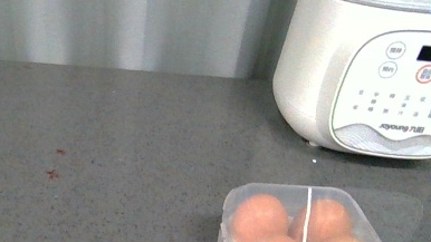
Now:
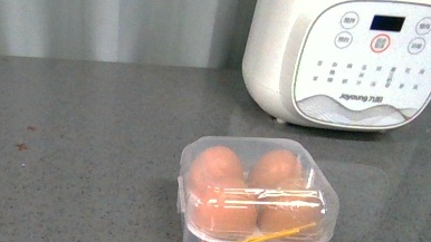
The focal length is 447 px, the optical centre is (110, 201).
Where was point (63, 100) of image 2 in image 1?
[89, 117]
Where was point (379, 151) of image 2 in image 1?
[416, 180]
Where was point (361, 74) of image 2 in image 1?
[403, 104]
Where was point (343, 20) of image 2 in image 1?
[389, 50]
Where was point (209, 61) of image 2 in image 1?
[236, 71]
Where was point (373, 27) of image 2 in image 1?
[420, 57]
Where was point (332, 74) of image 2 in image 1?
[373, 103]
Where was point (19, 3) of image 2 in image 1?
[42, 9]
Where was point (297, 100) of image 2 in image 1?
[334, 128]
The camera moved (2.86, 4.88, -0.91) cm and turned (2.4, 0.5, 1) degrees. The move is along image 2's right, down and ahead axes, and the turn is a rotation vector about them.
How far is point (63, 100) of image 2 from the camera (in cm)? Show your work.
In image 1: (89, 117)
Lens distortion: small
Without the rotation = (89, 117) rotated by (-2.4, -0.5, -1) degrees = (84, 137)
Shift in y = 137 - 100 = 37 px
Pixels from centre = 137 - 201 = -64 px
Depth = (focal length × move down - pixels from centre × move ahead) / shift = (447 × 4.88 - (-64) × (-0.91)) / 37 = (2181.36 - 58.24) / 37 = 2123.12 / 37 = 57.4 cm
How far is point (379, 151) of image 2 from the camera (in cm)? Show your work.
In image 1: (416, 180)
Lens distortion: small
Without the rotation = (416, 180) rotated by (-2.4, -0.5, -1) degrees = (410, 194)
Shift in y = 194 - 151 = 43 px
Pixels from centre = 194 - 201 = -7 px
Depth = (focal length × move down - pixels from centre × move ahead) / shift = (447 × 4.88 - (-7) × (-0.91)) / 43 = (2181.36 - 6.37) / 43 = 2174.99 / 43 = 50.6 cm
